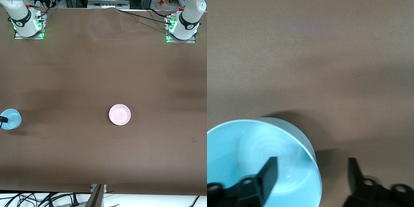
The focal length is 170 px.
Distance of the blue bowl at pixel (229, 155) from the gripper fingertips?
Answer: 92 mm.
